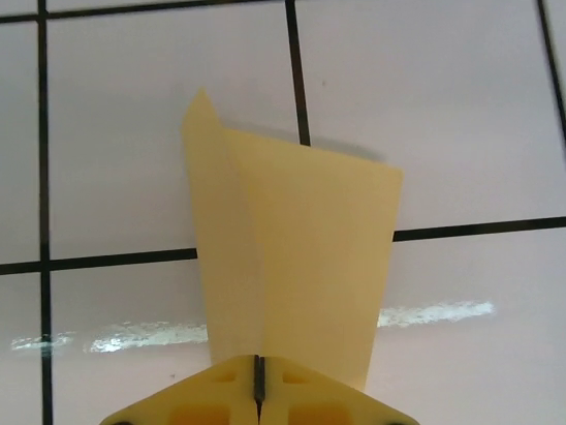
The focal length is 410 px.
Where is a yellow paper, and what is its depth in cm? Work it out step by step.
Pixel: (293, 220)
Edge pixels: (195, 224), (387, 260)
Size in the image = sqrt((387 - 195)^2 + (260 - 224)^2) = 195 px
Real size ≈ 7.1 cm
Distance = focal length * real size / size in the image = 410 * 7.1 / 195 = 14.9 cm
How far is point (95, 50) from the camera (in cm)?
16.0
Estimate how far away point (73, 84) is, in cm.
15.9
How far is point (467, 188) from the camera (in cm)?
15.2
